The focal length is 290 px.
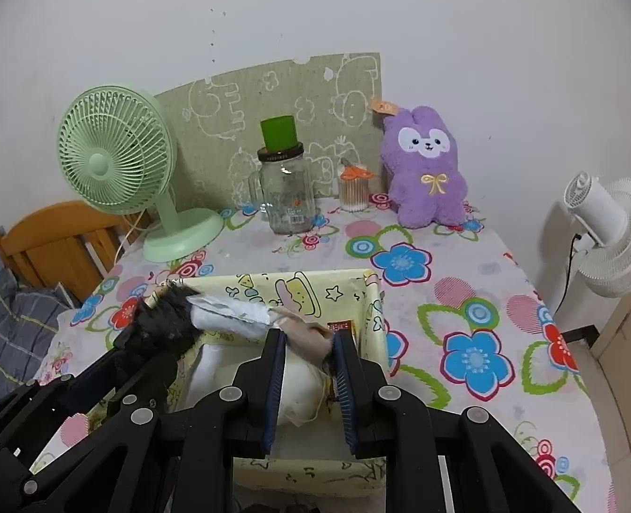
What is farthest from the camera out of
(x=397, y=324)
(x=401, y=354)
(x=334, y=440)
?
(x=397, y=324)

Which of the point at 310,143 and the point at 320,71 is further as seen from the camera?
the point at 310,143

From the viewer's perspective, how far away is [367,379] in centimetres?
8.5

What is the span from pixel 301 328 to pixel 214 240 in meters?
0.42

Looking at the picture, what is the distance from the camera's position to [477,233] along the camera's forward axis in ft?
1.35

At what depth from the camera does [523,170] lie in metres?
0.51

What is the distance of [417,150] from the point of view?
41.8 cm

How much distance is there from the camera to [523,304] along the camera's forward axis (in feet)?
0.93

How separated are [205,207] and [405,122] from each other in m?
0.45

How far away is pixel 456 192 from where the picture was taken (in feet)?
1.36

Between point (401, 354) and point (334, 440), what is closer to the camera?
point (334, 440)

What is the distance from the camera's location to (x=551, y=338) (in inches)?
9.20

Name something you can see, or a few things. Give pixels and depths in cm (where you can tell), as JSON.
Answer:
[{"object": "white fan", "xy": [616, 235]}, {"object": "purple plush bunny", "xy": [426, 169], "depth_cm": 41.2}, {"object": "flowered tablecloth", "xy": [451, 282], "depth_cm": 33.4}, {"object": "cotton swab holder", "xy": [354, 190], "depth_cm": 48.6}, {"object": "yellow fabric storage box", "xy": [310, 291], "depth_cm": 23.0}, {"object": "black bag", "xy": [164, 319], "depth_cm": 14.2}]

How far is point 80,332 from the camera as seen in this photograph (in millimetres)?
332

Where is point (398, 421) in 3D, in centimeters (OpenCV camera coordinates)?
(2.1, 4.2, 6.3)

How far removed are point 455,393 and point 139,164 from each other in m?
0.46

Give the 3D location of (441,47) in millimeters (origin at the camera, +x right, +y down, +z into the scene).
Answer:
(231, -382, 391)

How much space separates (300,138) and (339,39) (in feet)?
0.68
